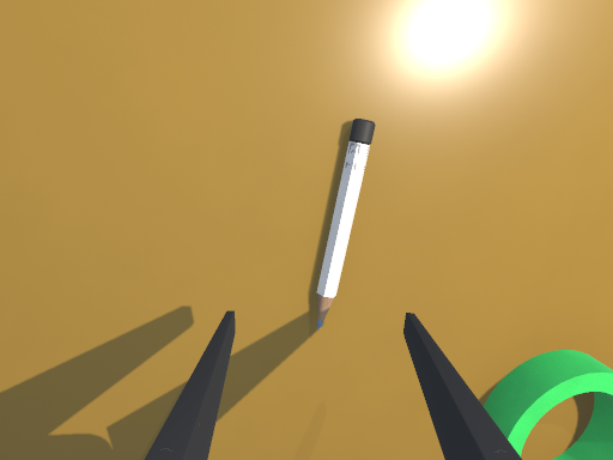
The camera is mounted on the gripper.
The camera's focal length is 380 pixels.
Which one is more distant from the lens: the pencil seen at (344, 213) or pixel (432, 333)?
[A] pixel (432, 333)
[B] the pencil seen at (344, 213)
[A] pixel (432, 333)

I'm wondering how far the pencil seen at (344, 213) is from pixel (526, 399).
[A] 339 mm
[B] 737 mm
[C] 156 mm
[C] 156 mm

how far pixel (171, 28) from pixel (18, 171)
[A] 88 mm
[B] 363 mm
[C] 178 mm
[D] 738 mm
[A] 88 mm

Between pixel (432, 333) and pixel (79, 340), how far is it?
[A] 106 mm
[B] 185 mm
[B] 185 mm

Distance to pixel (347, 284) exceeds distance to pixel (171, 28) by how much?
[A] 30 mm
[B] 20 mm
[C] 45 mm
[C] 45 mm

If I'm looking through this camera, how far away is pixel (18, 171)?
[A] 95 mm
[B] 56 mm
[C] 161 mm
[C] 161 mm

